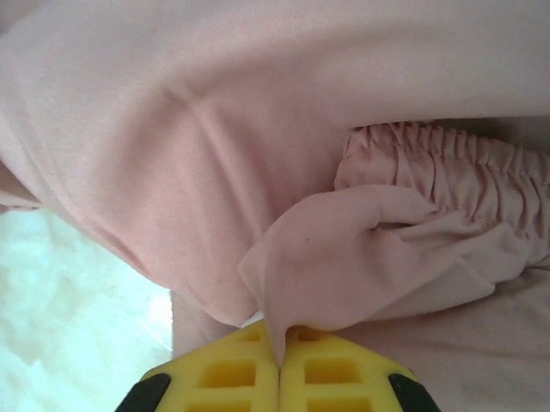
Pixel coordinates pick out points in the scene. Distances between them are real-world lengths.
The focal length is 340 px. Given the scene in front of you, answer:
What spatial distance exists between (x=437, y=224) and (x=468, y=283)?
21 millimetres

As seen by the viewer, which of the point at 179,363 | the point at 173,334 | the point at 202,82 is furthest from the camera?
the point at 173,334

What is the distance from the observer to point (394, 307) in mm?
99

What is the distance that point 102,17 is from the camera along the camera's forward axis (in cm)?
9.3

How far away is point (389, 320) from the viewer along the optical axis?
10.6 cm

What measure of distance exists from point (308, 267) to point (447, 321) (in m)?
0.054

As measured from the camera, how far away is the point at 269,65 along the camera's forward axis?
0.284 feet

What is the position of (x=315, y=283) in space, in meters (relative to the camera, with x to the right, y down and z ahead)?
(0.010, 0.019, 0.087)

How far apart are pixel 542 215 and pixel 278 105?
0.085 meters

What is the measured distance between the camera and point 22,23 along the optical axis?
0.101 metres

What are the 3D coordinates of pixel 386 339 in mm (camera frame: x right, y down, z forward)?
(35, 41, 105)

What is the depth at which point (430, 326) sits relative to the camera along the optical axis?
10.7cm

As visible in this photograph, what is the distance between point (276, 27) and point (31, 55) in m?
0.075

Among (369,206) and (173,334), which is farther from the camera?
(173,334)

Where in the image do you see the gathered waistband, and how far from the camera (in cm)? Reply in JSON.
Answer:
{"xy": [447, 160], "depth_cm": 10.1}

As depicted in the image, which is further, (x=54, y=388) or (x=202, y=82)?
(x=54, y=388)

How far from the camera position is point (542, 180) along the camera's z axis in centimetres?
10.0

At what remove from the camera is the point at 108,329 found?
0.163 meters
